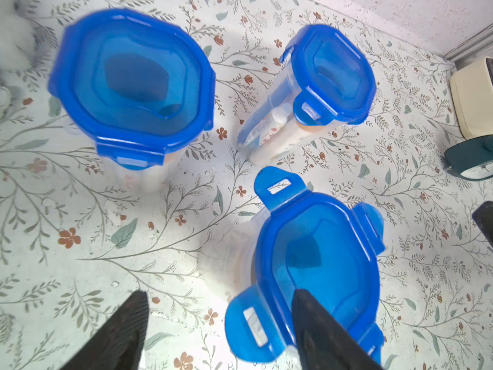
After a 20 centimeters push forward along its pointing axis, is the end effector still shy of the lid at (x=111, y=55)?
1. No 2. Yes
1. No
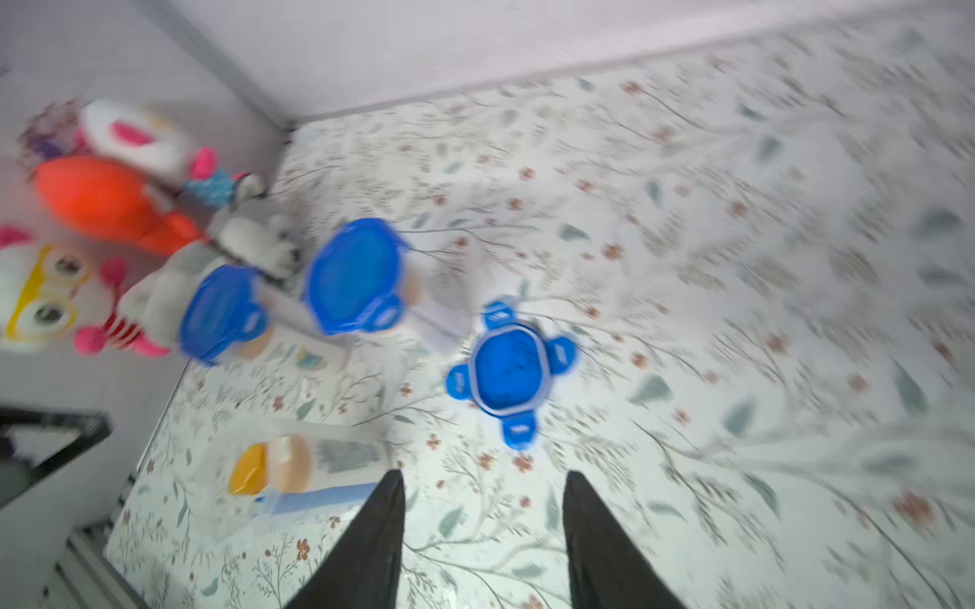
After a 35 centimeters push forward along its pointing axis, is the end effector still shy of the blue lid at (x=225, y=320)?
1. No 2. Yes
1. No
